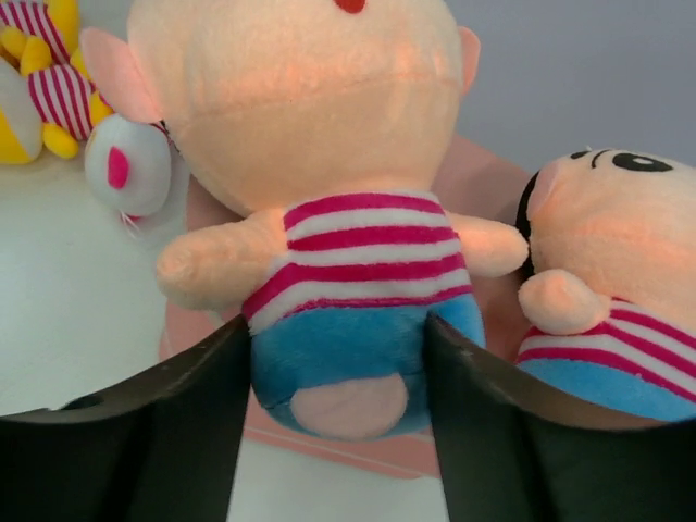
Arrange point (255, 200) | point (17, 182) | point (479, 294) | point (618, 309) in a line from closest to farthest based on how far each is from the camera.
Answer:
1. point (255, 200)
2. point (618, 309)
3. point (479, 294)
4. point (17, 182)

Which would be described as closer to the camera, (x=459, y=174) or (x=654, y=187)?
(x=654, y=187)

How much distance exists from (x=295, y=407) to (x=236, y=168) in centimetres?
7.6

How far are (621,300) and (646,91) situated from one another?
1.181 ft

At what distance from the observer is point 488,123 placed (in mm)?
548

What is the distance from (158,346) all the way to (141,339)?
1.9 centimetres

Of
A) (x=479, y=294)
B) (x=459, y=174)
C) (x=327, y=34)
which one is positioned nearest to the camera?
(x=327, y=34)

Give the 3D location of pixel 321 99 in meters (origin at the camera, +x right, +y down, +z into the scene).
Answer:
(-0.008, -0.049, 0.126)

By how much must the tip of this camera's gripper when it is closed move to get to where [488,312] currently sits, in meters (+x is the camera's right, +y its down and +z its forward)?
(0.076, 0.004, 0.068)

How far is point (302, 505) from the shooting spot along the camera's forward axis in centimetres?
47.8

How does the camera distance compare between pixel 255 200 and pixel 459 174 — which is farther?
pixel 459 174

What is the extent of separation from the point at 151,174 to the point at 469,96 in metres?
0.396

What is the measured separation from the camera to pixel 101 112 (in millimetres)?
480

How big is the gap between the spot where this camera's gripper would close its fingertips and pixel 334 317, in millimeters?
25

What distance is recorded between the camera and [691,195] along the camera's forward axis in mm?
171

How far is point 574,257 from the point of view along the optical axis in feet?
0.598

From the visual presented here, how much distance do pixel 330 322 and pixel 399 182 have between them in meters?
0.052

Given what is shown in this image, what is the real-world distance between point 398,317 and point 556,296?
7.4cm

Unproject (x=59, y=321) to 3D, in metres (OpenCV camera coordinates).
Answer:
(-0.306, 0.060, 0.446)

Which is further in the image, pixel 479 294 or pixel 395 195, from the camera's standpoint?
pixel 479 294

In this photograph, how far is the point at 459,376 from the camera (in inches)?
3.97

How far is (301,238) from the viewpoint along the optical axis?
13.4cm

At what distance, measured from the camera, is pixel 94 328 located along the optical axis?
458 mm

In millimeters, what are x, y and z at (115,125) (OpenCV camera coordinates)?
(-234, -140, 425)

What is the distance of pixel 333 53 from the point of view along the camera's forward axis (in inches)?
4.87

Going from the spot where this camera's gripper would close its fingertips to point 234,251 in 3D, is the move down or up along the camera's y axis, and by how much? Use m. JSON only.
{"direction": "up", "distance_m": 0.024}

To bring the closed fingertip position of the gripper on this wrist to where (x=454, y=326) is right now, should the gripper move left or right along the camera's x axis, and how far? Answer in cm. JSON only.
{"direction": "right", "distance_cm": 3.6}
